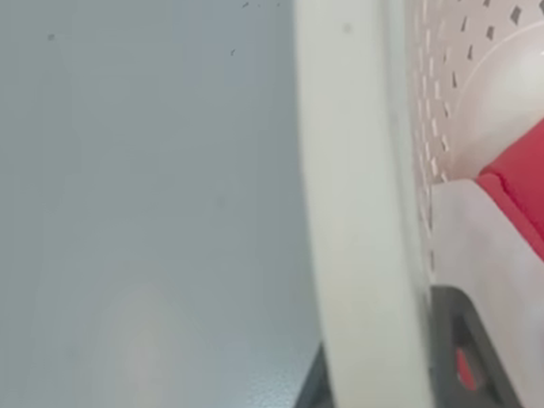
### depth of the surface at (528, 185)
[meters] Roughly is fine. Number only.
0.17

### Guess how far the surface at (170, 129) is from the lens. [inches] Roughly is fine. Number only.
16

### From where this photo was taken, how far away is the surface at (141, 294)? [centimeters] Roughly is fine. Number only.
40

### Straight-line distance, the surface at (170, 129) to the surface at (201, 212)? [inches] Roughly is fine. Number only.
2

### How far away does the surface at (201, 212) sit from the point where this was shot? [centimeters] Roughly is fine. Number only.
40

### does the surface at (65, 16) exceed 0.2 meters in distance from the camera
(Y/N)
Y

